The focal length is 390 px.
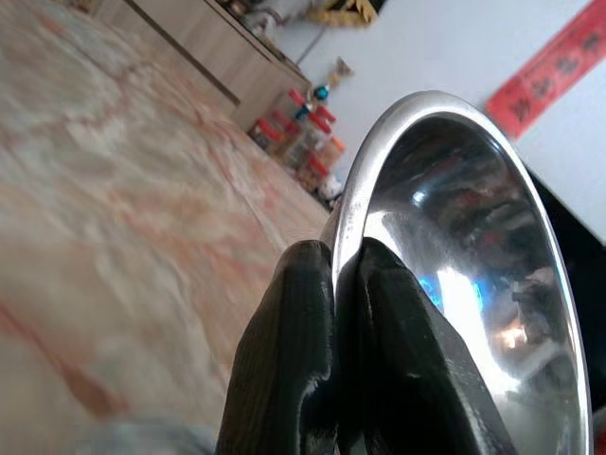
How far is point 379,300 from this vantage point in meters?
0.070

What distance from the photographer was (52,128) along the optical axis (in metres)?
0.378

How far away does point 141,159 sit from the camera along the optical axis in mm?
460

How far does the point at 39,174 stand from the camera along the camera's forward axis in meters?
0.318

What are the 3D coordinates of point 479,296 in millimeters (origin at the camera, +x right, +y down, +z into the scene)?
(84, 33, 186)

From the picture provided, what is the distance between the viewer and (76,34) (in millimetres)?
614

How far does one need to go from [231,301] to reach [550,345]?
276 mm

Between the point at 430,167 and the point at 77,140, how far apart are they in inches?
14.88

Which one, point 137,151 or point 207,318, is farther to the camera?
point 137,151

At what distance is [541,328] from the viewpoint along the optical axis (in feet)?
0.592

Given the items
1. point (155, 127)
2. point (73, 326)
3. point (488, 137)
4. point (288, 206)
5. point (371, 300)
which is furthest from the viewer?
point (288, 206)

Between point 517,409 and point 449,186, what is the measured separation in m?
0.105

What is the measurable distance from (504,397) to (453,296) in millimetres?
50

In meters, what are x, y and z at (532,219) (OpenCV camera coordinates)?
(0.106, -0.004, 0.179)

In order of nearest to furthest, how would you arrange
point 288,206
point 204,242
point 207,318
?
point 207,318, point 204,242, point 288,206

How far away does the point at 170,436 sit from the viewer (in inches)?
7.87

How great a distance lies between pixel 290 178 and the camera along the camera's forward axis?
897 millimetres

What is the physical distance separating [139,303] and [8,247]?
0.092m

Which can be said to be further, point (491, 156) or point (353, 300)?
point (491, 156)

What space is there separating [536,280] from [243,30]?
1.157 meters

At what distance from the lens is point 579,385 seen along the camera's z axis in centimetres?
16.9

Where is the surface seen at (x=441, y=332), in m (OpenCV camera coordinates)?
(0.023, 0.018, 0.065)

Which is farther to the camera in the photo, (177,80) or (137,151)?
(177,80)
